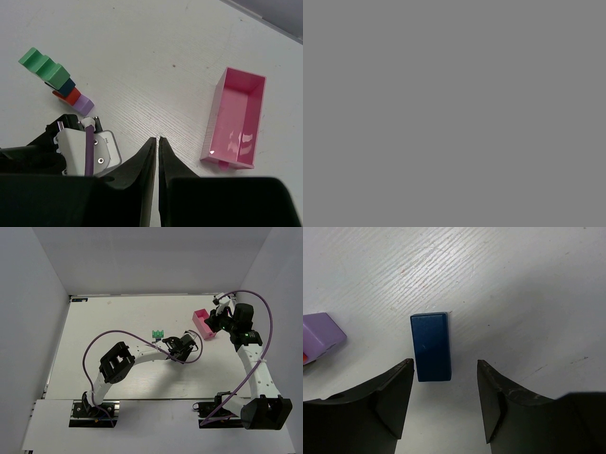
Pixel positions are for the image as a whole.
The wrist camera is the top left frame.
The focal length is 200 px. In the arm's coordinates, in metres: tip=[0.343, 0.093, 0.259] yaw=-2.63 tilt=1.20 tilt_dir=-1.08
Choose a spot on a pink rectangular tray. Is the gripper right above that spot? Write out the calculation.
Pink rectangular tray: pixel (237, 119)
Going straight down, the gripper lands at: (158, 168)
Error right in the picture ≈ 0.156 m
Error up in the picture ≈ 0.097 m
Picture right, in the arm's axes = (cos(yaw), sin(yaw)) = (cos(-2.63), sin(-2.63)) = (-0.872, -0.490)
Picture up, in the arm's axes = (-sin(yaw), cos(yaw)) = (0.490, -0.872)
Move = error right × picture right + error up × picture up = 0.156 × (-0.872, -0.490) + 0.097 × (0.490, -0.872) = (-0.089, -0.161) m
Goal = tip + move = (0.343, 0.093) + (-0.089, -0.161) = (0.254, -0.068) m
Length of the move = √((-0.089)² + (-0.161)²) = 0.184 m
Lined up (within 0.02 m)? 0.184 ≥ 0.02, so no
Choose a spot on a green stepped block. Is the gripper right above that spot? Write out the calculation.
Green stepped block: pixel (44, 65)
Going straight down, the gripper lands at: (158, 168)
Error right in the picture ≈ -0.166 m
Error up in the picture ≈ 0.132 m
Picture right, in the arm's axes = (cos(yaw), sin(yaw)) = (cos(-2.63), sin(-2.63)) = (-0.872, -0.490)
Picture up, in the arm's axes = (-sin(yaw), cos(yaw)) = (0.490, -0.872)
Move = error right × picture right + error up × picture up = -0.166 × (-0.872, -0.490) + 0.132 × (0.490, -0.872) = (0.209, -0.034) m
Goal = tip + move = (0.343, 0.093) + (0.209, -0.034) = (0.552, 0.059) m
Length of the move = √(0.209² + (-0.034)²) = 0.212 m
Lined up (within 0.02 m)? 0.212 ≥ 0.02, so no
